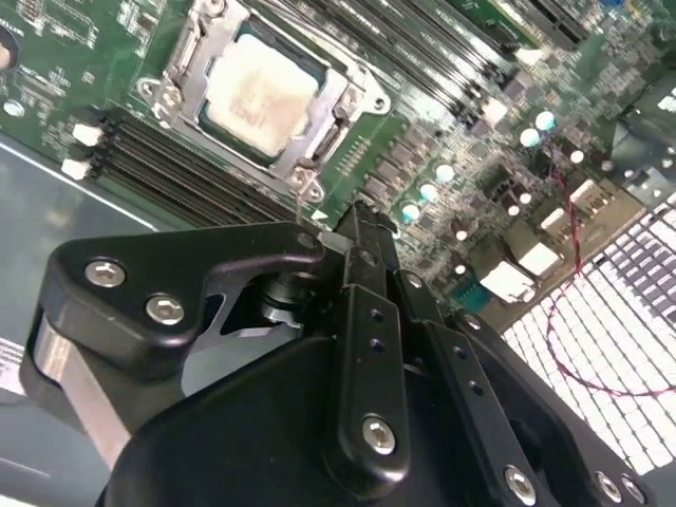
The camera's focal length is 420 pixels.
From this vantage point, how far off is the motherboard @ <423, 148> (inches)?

8 in

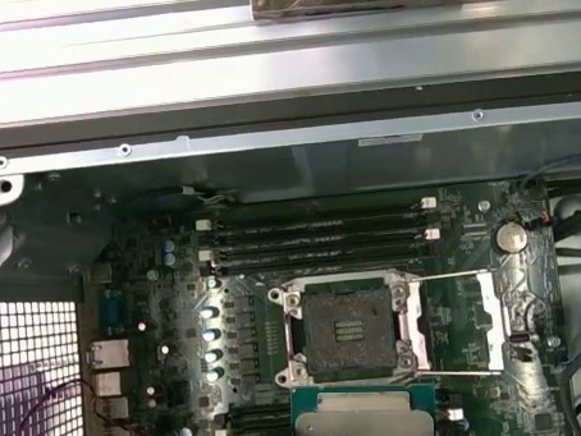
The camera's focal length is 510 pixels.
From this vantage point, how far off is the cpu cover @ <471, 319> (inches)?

13 in

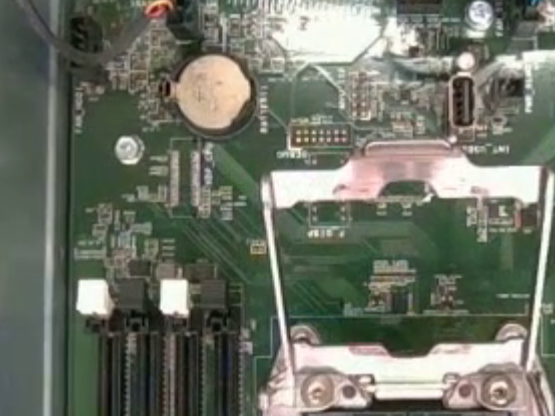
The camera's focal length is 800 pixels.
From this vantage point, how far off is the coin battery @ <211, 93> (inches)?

8 in

